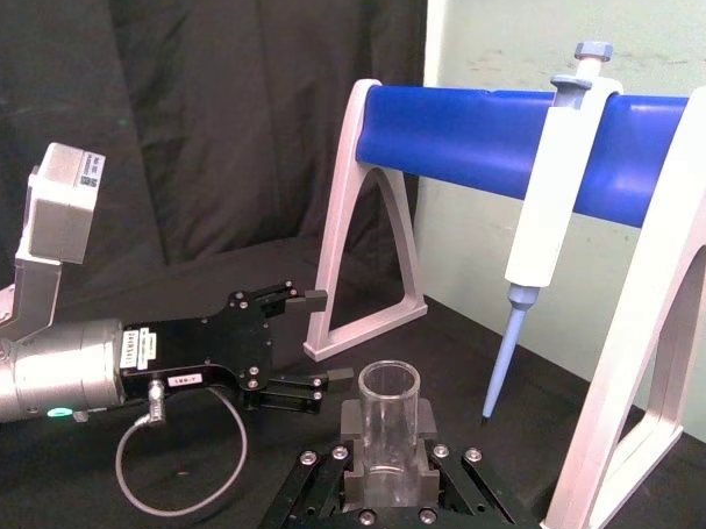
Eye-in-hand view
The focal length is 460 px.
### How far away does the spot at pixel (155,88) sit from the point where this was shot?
Approx. 628 mm.

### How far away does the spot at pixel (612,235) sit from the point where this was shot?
Approx. 688 mm.

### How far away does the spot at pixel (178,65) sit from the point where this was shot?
Approx. 632 mm.

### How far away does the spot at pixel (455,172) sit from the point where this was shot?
Approx. 350 mm.

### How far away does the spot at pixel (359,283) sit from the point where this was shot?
Approx. 669 mm.

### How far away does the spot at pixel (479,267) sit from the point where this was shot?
Approx. 933 mm.

